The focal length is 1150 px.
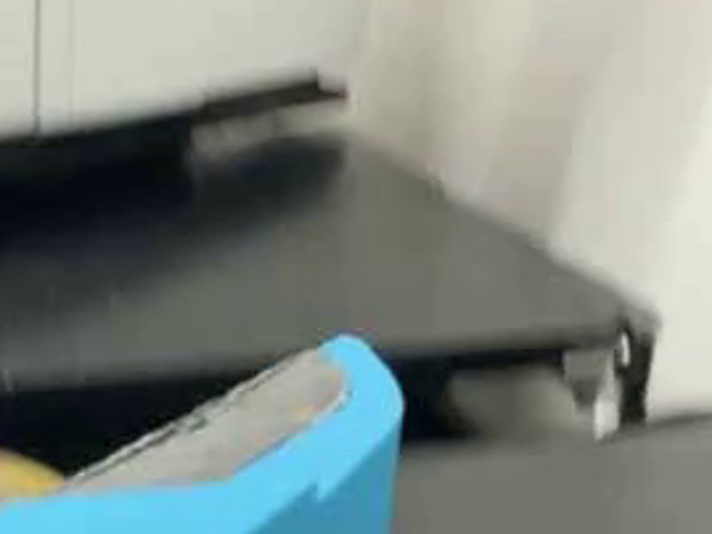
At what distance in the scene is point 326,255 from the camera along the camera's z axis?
0.382 metres

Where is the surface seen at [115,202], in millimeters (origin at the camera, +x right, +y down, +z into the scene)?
(-87, -24, 411)

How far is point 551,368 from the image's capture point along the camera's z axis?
366 millimetres

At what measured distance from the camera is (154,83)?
1.338 ft

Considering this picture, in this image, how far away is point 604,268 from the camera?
0.470 metres

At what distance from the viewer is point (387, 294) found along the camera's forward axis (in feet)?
1.169

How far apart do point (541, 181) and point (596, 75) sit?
2.07 inches

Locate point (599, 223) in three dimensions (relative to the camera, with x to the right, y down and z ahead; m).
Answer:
(0.094, -0.018, 0.470)

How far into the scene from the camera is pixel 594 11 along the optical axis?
45.8 cm

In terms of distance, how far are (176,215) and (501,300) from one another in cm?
11.8

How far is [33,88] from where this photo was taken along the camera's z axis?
0.364 m

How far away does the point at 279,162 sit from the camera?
0.479 metres

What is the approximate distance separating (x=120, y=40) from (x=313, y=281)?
0.111 metres

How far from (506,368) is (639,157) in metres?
0.132

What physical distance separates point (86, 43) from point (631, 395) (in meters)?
0.210

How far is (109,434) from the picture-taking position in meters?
0.293

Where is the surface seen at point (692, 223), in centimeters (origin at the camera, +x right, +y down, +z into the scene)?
(11.9, -1.6, 43.6)
